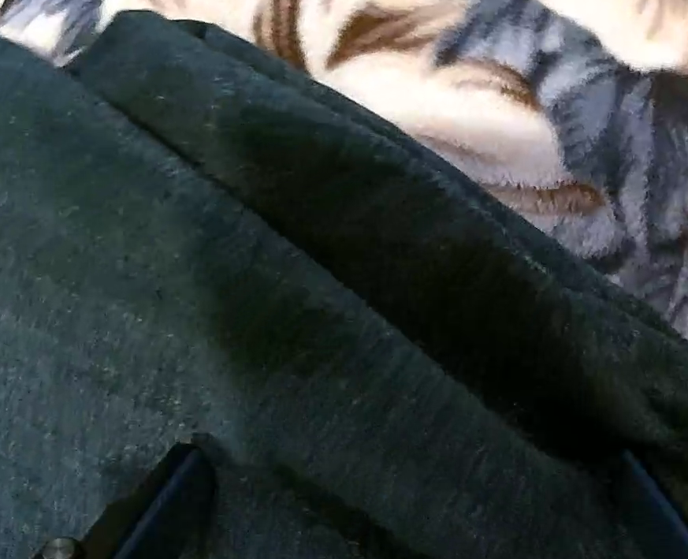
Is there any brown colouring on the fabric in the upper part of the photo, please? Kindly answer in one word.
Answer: Yes
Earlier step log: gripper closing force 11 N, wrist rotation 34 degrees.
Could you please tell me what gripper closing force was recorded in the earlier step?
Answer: The recorded gripper closing force was 11 N.
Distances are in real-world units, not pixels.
what is distance between pixel (407, 460) and pixel (70, 188)
Roughly is fine.
Answer: 10 cm.
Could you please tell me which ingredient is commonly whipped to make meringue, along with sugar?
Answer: Egg whites
depth from camera for the pants at (105, 275)
Roughly is fine.
Answer: 10 cm.
Can you tell if pixel (302, 273) is more than 6.5 cm away from the camera?
Answer: Yep.
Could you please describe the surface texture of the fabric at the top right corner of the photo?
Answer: Soft and fuzzy
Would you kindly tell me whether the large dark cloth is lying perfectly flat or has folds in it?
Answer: It has folds
